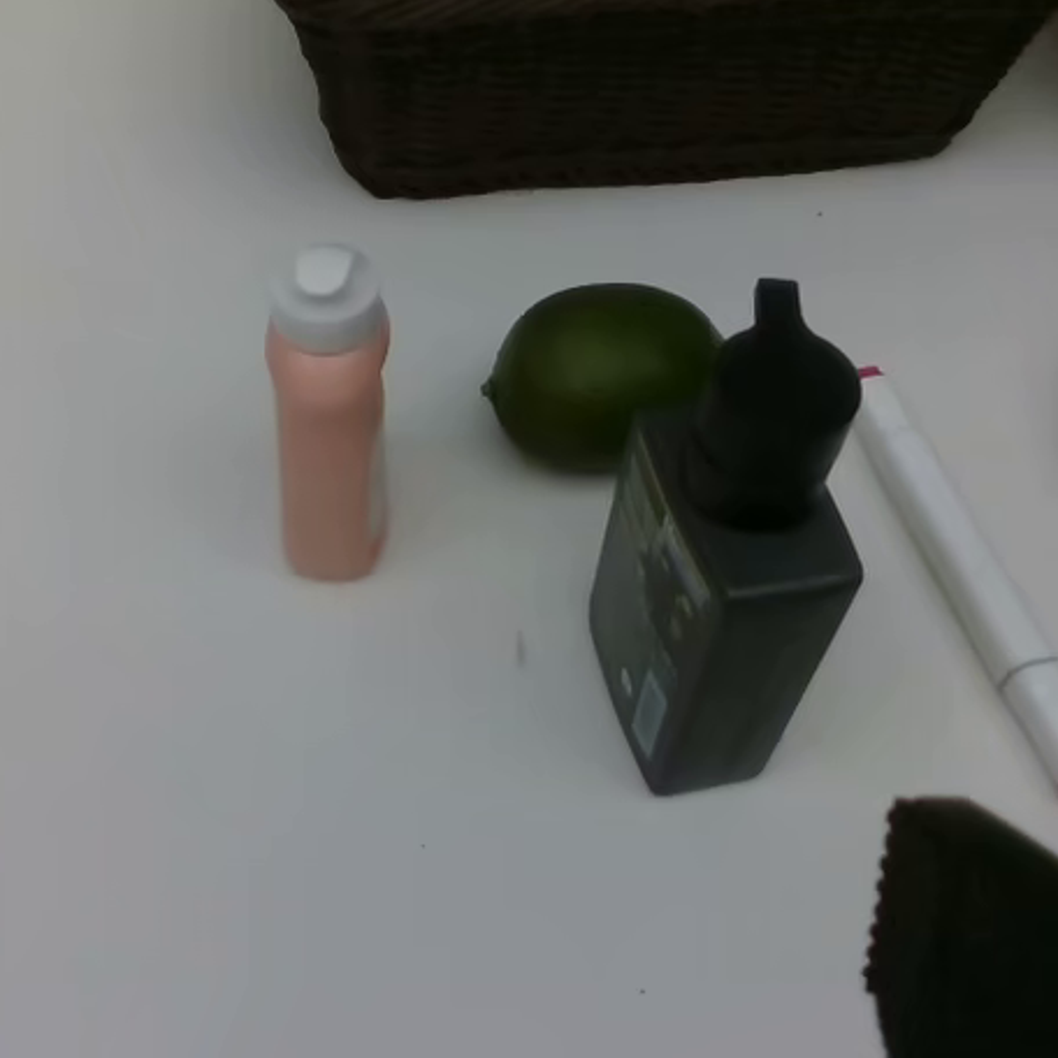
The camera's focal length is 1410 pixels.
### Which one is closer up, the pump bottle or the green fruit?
The pump bottle.

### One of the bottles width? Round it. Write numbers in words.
Three centimetres.

